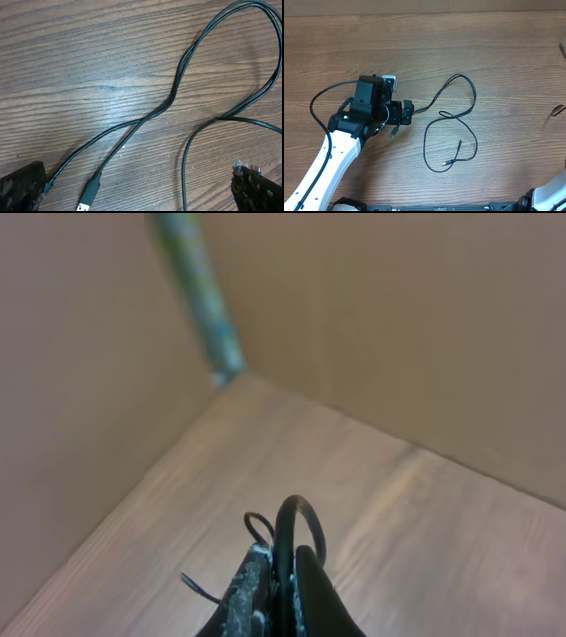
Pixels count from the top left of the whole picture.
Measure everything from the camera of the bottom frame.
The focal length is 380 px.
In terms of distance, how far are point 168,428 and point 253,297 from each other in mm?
283

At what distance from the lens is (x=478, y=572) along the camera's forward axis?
0.52m

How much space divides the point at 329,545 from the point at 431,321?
1.142 feet

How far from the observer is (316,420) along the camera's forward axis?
71.1 centimetres

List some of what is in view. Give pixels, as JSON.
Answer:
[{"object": "cable", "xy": [284, 530]}]

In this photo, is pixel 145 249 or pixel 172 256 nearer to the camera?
pixel 145 249

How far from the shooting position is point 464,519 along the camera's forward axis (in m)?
0.56

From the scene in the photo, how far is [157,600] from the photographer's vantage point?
577 millimetres

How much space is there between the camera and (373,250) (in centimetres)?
41.8

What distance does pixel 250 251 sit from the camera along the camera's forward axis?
0.54 m

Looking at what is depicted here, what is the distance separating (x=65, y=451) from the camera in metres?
0.55

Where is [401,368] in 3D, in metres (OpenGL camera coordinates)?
(0.166, 0.080, -0.532)

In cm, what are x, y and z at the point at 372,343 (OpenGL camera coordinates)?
(12.6, 11.3, -53.1)

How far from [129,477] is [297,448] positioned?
0.30m

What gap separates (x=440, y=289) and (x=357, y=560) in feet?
1.25

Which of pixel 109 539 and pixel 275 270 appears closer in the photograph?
pixel 275 270

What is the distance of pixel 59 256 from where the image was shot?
440 millimetres

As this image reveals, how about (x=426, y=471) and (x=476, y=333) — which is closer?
(x=476, y=333)
